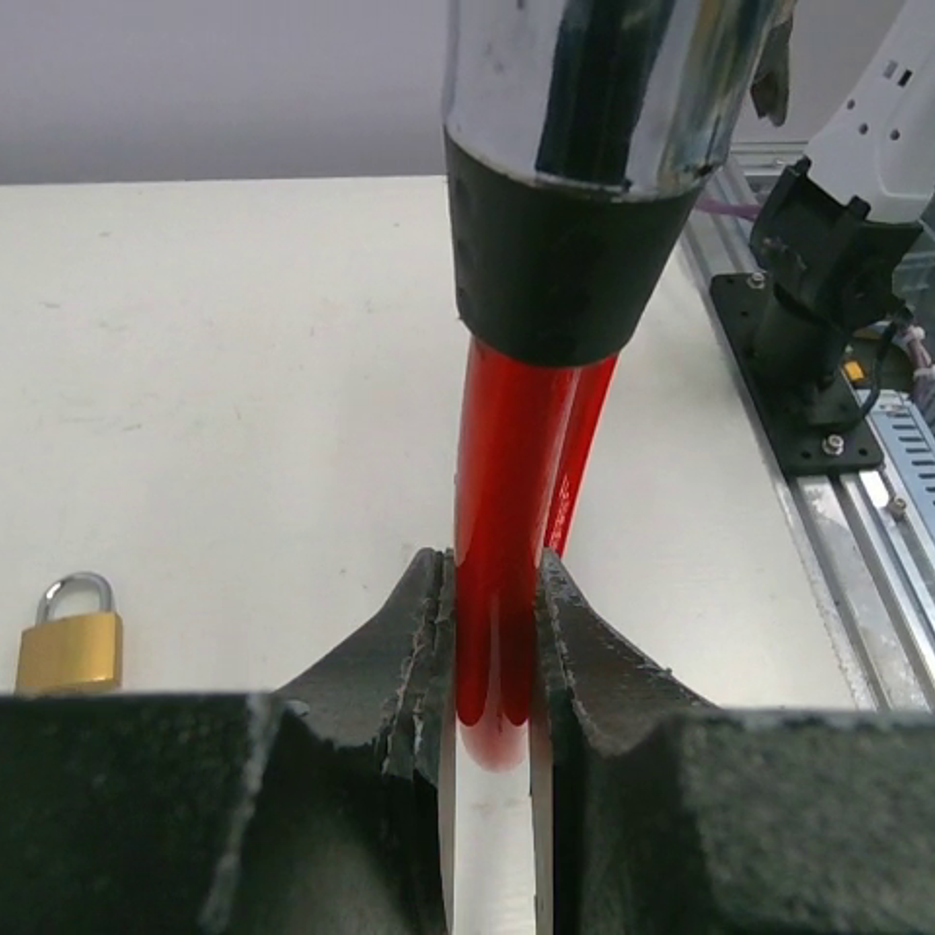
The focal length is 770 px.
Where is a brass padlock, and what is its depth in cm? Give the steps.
Pixel: (71, 653)
Endpoints: (24, 633), (121, 633)
Size in the image = 121 - 24 = 97 px
True size: about 4.9 cm
Depth = focal length * true size / size in the image = 770 * 4.9 / 97 = 38.9 cm
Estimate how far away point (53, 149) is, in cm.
68.6
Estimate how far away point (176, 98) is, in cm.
66.3
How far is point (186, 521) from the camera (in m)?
0.457
